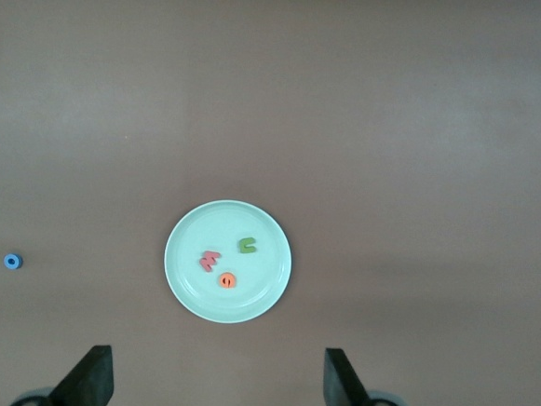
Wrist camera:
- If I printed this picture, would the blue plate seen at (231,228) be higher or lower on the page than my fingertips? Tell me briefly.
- The blue plate seen at (231,228) is higher in the picture.
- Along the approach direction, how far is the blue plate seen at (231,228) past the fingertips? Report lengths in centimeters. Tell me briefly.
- About 41.6 cm.
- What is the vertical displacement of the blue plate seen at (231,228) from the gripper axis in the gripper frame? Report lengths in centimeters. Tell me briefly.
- Just 0.6 cm up.
